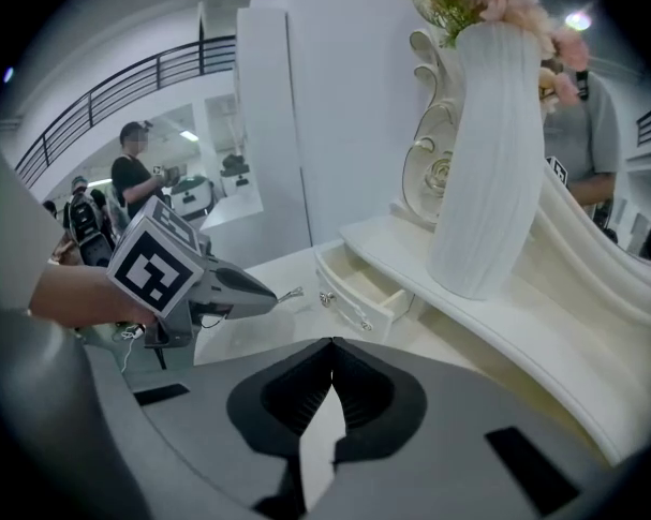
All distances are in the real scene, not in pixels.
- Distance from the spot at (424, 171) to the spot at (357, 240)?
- 0.155 metres
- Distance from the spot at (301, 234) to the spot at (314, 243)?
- 0.101 metres
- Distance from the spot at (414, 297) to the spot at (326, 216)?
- 0.584 metres
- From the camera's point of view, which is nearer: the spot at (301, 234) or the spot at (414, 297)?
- the spot at (414, 297)
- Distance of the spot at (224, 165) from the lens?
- 1.940 metres
